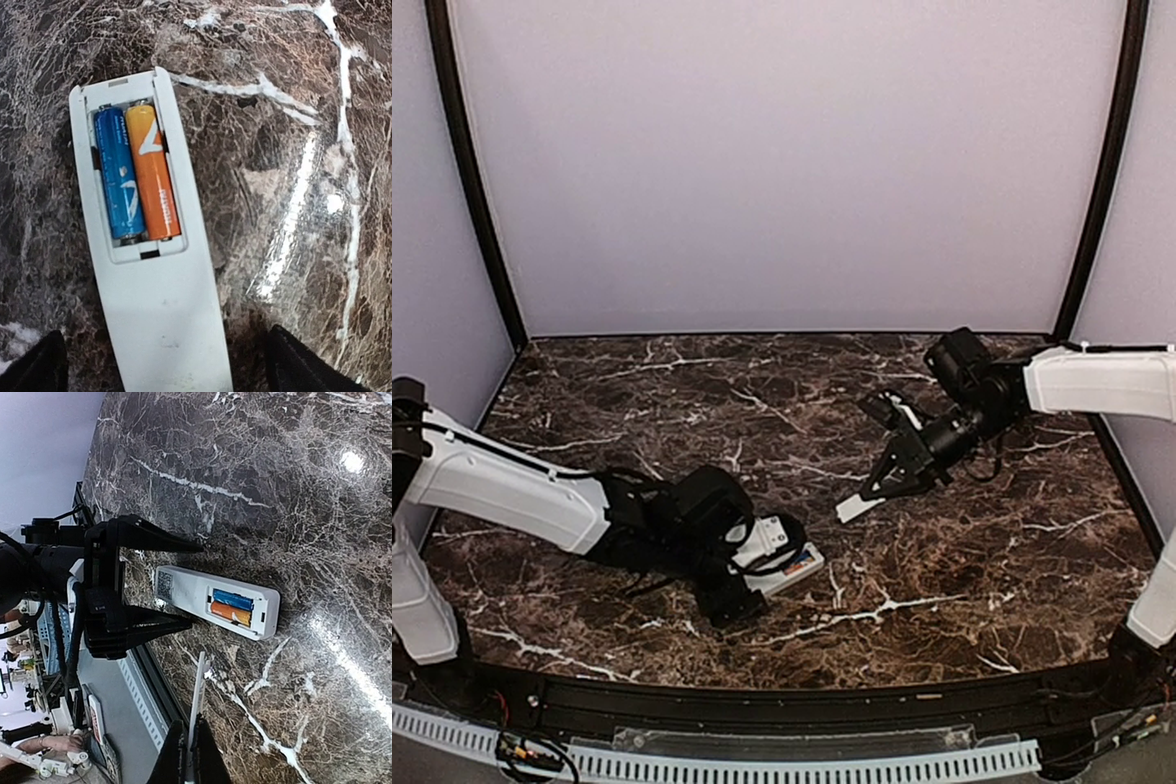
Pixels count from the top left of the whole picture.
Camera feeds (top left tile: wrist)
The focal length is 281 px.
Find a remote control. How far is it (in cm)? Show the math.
Pixel: (161, 322)
Endpoints: (90, 250), (204, 227)
Apparent size = sqrt((204 - 90)^2 + (250 - 227)^2) = 116 px
True size ≈ 3.5 cm
Distance = focal length * true size / apparent size = 281 * 3.5 / 116 = 8.5 cm
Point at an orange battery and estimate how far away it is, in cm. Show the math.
Pixel: (153, 175)
Endpoints: (138, 105), (165, 239)
Apparent size = sqrt((165 - 138)^2 + (239 - 105)^2) = 137 px
True size ≈ 4.3 cm
Distance = focal length * true size / apparent size = 281 * 4.3 / 137 = 8.8 cm
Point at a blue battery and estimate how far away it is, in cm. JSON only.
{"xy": [117, 175], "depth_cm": 8.5}
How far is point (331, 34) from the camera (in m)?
0.107
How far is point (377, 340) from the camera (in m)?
0.091
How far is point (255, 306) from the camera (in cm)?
9.7
